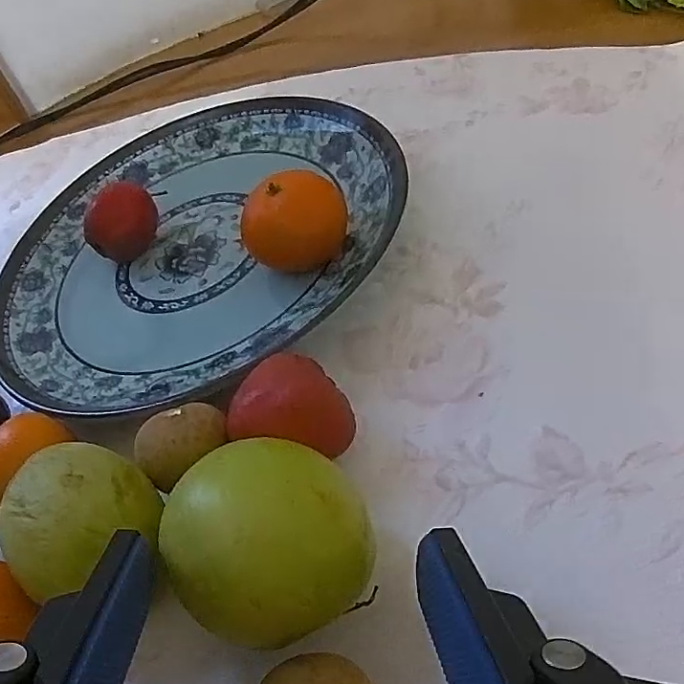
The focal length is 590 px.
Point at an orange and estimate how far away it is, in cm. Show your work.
Location: (295, 215)
Edge pixels: (240, 221), (347, 221)
Size in the image = 347 - 240 = 107 px
Physical size ≈ 3.4 cm
Distance from the camera = focal length · physical size / size in the image = 590 · 3.4 / 107 = 18.7 cm
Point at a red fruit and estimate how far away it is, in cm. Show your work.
Location: (284, 397)
Edge pixels: (236, 392), (353, 413)
Size in the image = √((353 - 236)² + (413 - 392)²) = 119 px
Physical size ≈ 3.0 cm
Distance from the camera = focal length · physical size / size in the image = 590 · 3.0 / 119 = 14.9 cm
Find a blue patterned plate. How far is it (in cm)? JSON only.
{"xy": [87, 337], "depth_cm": 21.6}
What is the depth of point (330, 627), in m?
0.133
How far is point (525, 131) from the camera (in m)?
0.215
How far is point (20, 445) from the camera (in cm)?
15.9
